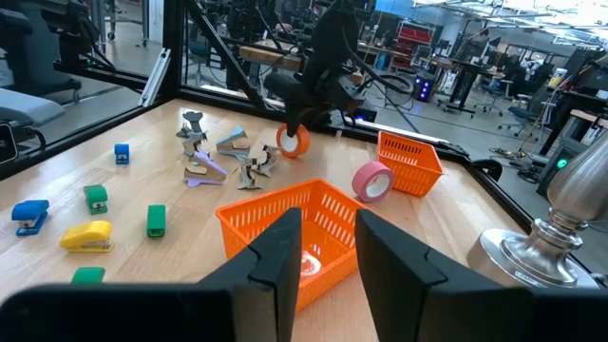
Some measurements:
Q1. Where should a robot be, left or right of the small orange basket at 408,167, to pull it away from the side edge of the picture it's nearest?
1) right
2) left
A1. 2

Q2. If the small orange basket at 408,167 were dragged vertically to the bottom of the photo, would the bottom-left quarter contain it?
1) yes
2) no
A2. 2

